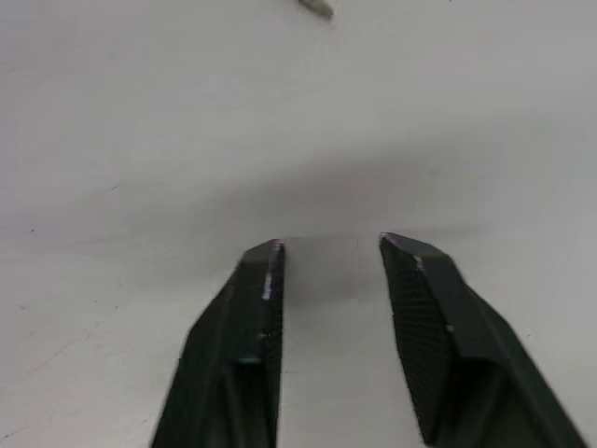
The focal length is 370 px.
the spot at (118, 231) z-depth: 3.9 inches
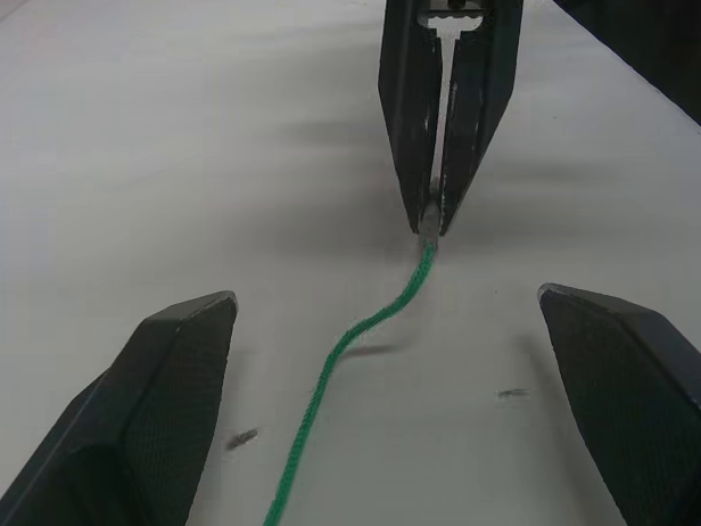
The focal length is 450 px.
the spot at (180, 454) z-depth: 2.8 inches
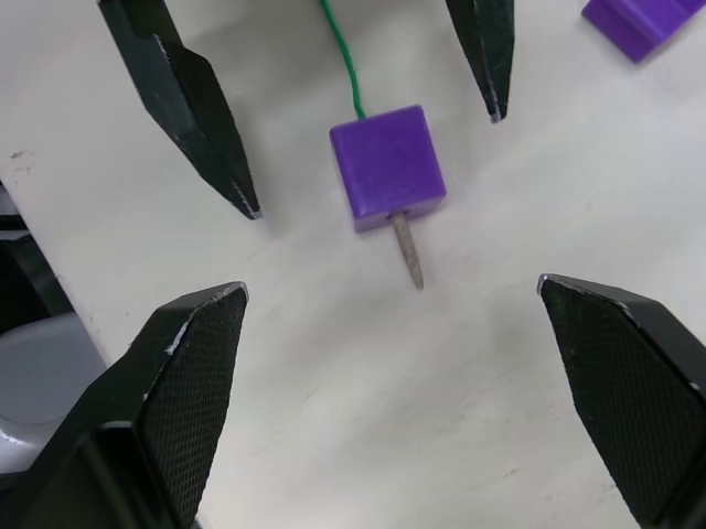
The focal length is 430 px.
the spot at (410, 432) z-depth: 5.4 inches
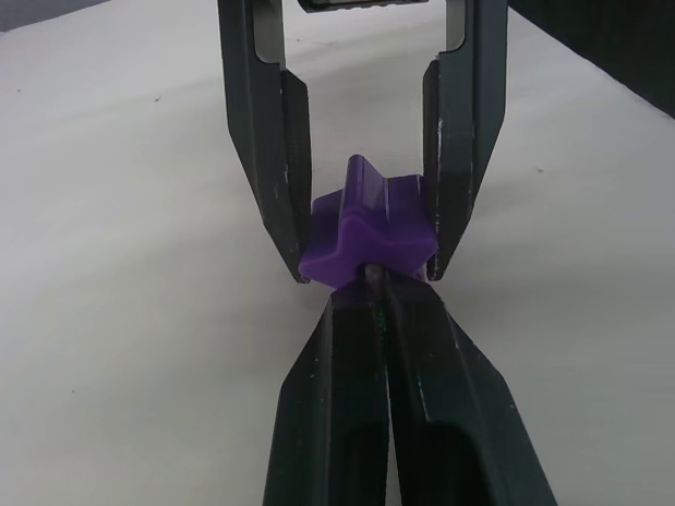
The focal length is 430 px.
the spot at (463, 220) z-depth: 3.8 inches
